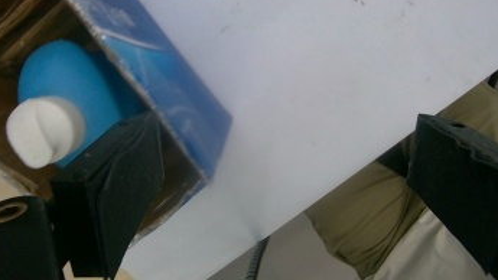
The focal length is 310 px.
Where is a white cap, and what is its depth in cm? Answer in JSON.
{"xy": [46, 124], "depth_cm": 14.7}
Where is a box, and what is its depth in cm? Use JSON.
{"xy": [101, 16], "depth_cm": 19.0}
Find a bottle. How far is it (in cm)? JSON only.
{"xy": [77, 95], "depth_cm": 17.0}
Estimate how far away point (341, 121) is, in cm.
35.7
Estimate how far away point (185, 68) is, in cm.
31.2
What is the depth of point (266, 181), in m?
0.367
